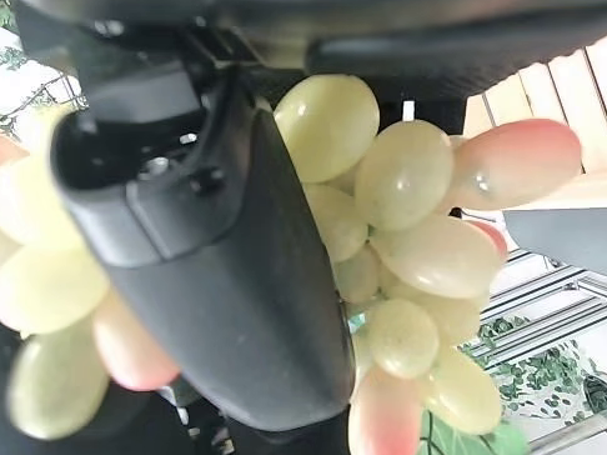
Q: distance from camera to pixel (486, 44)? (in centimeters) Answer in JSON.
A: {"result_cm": 5.8}
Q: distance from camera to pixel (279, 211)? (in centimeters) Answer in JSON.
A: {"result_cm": 6.8}
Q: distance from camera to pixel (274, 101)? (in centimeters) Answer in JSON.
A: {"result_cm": 8.5}
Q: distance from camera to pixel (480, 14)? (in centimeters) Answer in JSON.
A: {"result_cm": 5.2}
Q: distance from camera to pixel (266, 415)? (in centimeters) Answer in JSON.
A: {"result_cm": 8.5}
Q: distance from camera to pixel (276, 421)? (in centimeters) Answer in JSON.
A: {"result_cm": 8.7}
